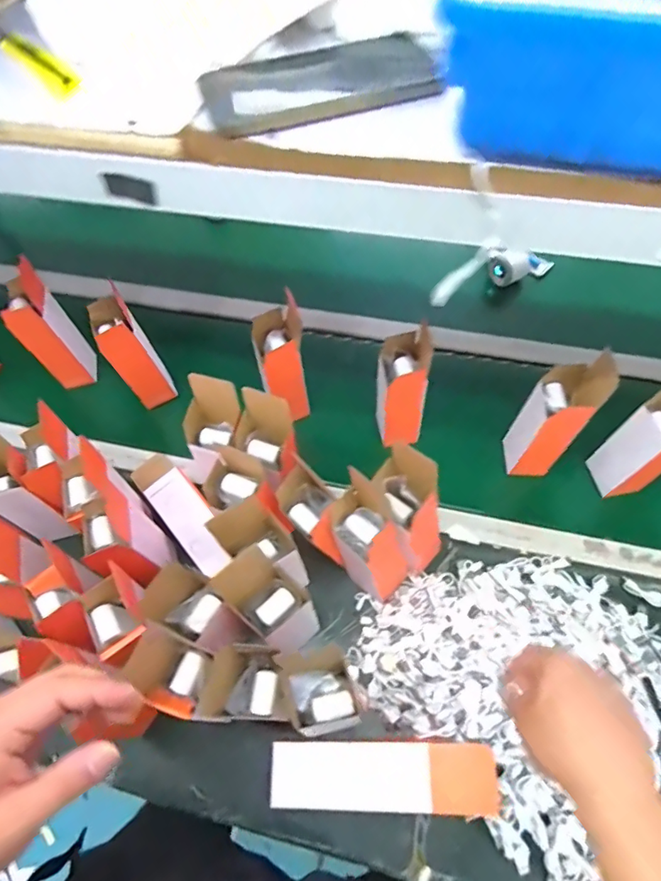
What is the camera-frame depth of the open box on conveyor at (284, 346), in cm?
77.9
